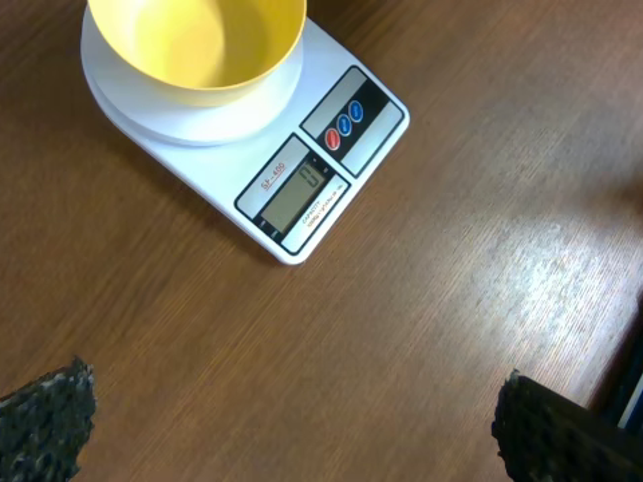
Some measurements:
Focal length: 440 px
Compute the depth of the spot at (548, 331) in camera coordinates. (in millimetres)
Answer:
351 mm
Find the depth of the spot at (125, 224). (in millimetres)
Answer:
288 mm
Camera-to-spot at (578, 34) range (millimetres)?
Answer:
409 mm
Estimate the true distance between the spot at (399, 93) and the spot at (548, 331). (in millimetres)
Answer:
224 mm
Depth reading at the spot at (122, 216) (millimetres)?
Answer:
289 mm
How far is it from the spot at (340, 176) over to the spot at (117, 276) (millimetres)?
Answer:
167 mm
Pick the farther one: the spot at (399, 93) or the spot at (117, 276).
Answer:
the spot at (399, 93)
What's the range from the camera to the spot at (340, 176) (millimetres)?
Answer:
312 mm
